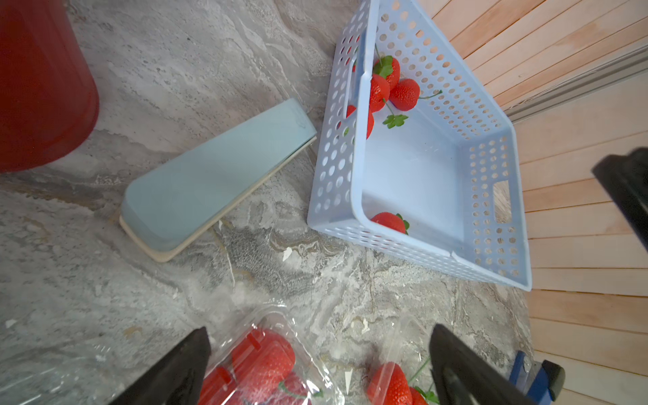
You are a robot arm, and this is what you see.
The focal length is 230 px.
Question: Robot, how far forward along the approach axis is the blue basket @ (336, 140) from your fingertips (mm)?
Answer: 147mm

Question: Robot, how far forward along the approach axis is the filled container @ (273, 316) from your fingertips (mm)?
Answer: 69mm

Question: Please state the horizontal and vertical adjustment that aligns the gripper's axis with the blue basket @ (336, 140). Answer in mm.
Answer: 17mm to the right, 45mm up

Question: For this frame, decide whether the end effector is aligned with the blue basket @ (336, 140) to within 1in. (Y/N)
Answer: N

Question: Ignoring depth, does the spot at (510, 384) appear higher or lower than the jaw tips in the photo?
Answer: lower

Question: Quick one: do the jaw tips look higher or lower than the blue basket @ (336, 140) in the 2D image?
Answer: lower

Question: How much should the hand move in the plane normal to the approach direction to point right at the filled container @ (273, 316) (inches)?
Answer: 1.5in to the left, 2.9in down

